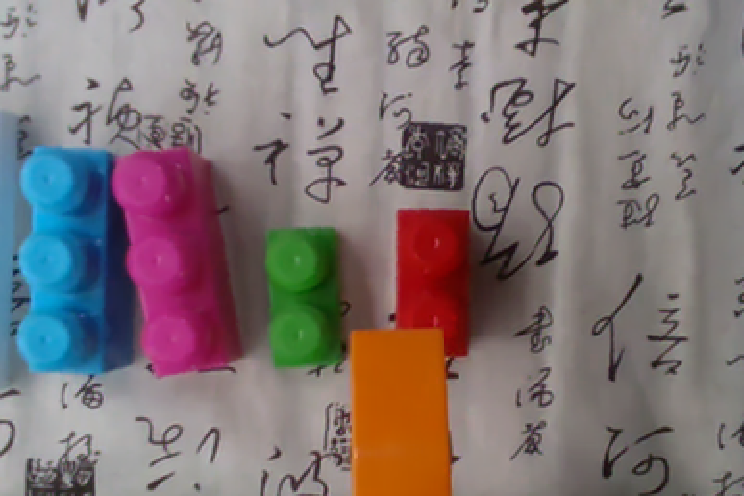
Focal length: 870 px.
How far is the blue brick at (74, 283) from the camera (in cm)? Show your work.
Physical span ≈ 9.0 cm
Opposite edges: (74, 150), (74, 372)
Apparent span = 372 − 150 = 222 px
Distance from the camera = focal length × physical span / apparent span = 870 × 9.0 / 222 = 35.3 cm
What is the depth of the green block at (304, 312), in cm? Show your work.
Physical span ≈ 5.8 cm
Opposite edges: (300, 230), (307, 366)
Apparent span = √((307 − 300)² + (366 − 230)²) = 136 px
Distance from the camera = focal length × physical span / apparent span = 870 × 5.8 / 136 = 37.1 cm
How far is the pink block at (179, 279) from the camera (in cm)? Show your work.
Physical span ≈ 8.9 cm
Opposite edges: (157, 153), (195, 371)
Apparent span = √((195 − 157)² + (371 − 153)²) = 221 px
Distance from the camera = focal length × physical span / apparent span = 870 × 8.9 / 221 = 35.0 cm
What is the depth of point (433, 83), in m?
0.400
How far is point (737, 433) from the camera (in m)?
0.408
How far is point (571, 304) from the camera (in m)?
0.406
